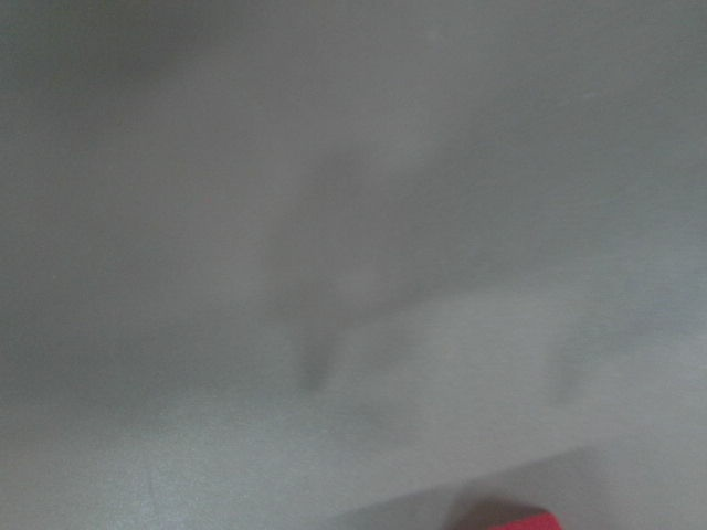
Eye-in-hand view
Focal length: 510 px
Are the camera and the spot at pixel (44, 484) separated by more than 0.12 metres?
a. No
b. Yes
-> b.
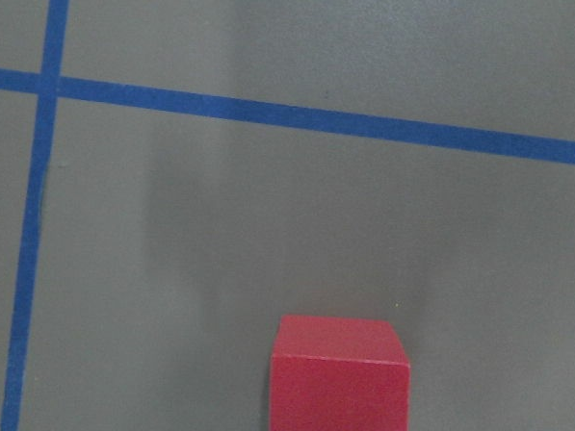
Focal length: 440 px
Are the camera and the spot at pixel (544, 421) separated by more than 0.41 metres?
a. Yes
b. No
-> b.
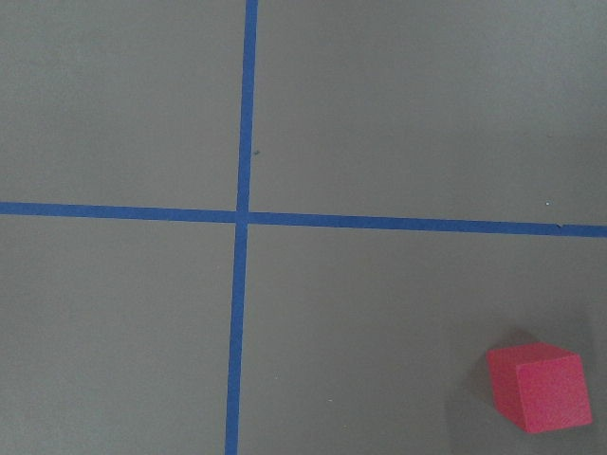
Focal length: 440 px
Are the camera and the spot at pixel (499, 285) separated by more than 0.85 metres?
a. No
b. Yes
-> a.
